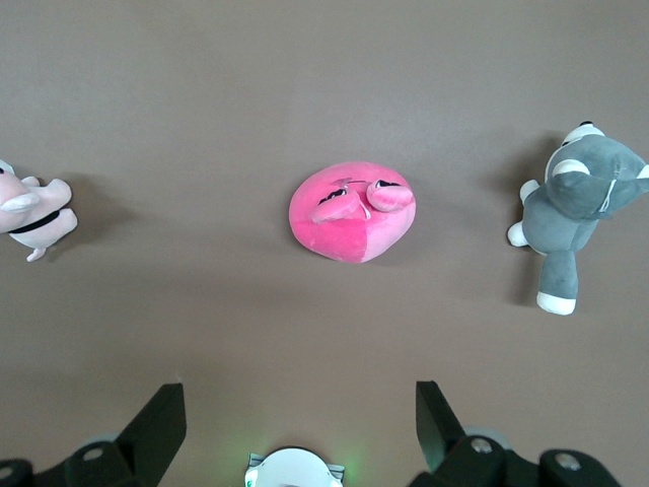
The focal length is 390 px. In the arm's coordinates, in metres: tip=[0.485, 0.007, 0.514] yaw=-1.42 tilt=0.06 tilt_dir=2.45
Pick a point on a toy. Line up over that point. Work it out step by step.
Toy: at (350, 212)
Where the gripper would land: (329, 243)
Error right in the picture ~ 0.027 m
Error up in the picture ~ 0.047 m
Picture right, in the arm's axes = (cos(yaw), sin(yaw)) = (cos(-1.42), sin(-1.42)) = (0.150, -0.989)
Picture up, in the arm's axes = (-sin(yaw), cos(yaw)) = (0.989, 0.150)
Move = error right * picture right + error up * picture up = 0.027 * (0.150, -0.989) + 0.047 * (0.989, 0.150) = (0.051, -0.020) m
New position = tip + move = (0.485, 0.007) + (0.051, -0.020) = (0.536, -0.013) m
Length of the move = sqrt(0.051**2 + (-0.020)**2) = 0.055 m
Lined up already (within 0.02 m)? 0.055 >= 0.02, so no
